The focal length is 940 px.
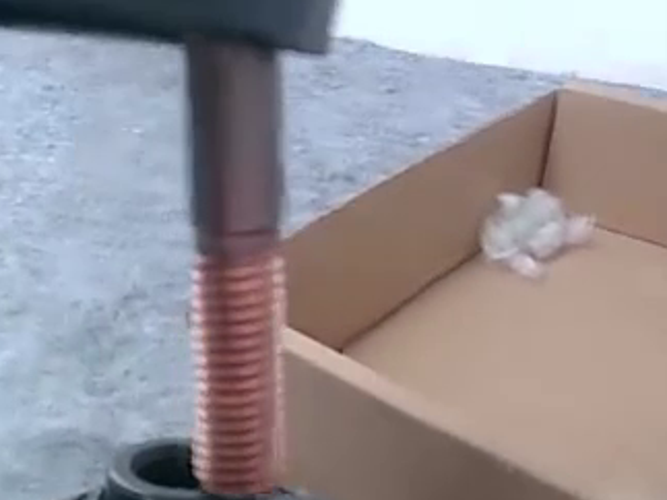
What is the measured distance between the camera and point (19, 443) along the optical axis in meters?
0.224

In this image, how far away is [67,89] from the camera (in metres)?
0.434

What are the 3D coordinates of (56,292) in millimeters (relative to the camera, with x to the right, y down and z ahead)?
(-86, 13, 284)

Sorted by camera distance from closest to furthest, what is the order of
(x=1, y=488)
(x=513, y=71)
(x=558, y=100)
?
(x=1, y=488) → (x=558, y=100) → (x=513, y=71)

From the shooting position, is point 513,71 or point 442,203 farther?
point 513,71

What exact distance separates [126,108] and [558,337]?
23.2 cm

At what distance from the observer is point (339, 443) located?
0.591ft

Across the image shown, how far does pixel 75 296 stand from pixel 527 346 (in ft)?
0.438

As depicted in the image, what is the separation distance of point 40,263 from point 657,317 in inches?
7.35

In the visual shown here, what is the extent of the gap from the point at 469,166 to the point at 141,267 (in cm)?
10.6

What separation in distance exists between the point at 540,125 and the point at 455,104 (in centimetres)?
12.3

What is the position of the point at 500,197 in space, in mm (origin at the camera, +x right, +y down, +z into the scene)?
(50, -16, 296)

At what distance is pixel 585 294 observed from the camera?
280 millimetres

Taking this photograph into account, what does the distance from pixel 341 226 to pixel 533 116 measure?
8.4cm

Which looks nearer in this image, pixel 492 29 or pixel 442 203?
pixel 442 203

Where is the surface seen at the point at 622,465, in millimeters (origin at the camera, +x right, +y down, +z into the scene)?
(64, 49, 218)

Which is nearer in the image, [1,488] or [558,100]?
[1,488]

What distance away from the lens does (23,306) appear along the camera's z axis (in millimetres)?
278

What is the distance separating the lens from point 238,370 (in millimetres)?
101

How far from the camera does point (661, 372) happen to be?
25.0 cm

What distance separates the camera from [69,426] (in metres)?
0.230

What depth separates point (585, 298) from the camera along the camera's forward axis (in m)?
0.279

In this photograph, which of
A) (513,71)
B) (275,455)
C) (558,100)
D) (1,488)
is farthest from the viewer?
(513,71)
